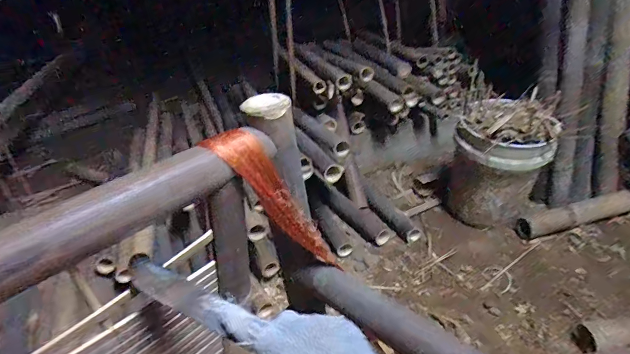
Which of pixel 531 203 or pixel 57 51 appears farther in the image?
pixel 531 203

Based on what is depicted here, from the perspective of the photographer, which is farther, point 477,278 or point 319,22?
point 319,22

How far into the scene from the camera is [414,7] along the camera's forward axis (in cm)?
174.5

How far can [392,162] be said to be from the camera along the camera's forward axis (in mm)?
1722

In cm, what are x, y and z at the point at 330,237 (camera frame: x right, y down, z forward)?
(5.5, 20.8, 128.1)

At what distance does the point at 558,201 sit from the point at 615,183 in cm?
19.6

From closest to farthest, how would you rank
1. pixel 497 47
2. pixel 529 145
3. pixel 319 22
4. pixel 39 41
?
pixel 529 145, pixel 39 41, pixel 497 47, pixel 319 22

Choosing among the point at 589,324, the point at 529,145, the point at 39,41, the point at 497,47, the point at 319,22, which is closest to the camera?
the point at 589,324

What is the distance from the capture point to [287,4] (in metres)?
1.586

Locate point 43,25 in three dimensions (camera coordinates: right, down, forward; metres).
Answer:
(-0.874, -0.486, 1.204)

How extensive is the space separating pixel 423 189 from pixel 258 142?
3.684 ft

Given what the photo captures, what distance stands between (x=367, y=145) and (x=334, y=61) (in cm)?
41.5

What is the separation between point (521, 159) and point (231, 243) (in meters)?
0.993

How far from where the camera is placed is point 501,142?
3.783 ft

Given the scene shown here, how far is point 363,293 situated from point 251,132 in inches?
11.52

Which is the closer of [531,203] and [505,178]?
[505,178]

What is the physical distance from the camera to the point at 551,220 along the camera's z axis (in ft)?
4.609

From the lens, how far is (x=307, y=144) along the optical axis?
1.276 meters

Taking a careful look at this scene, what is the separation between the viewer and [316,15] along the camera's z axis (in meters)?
1.648

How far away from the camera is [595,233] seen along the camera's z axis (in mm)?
1252

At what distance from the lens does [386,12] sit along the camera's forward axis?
1.767 m

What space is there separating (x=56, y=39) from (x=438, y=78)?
1456mm

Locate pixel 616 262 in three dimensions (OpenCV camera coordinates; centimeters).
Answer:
(91.2, 25.9, 113.1)
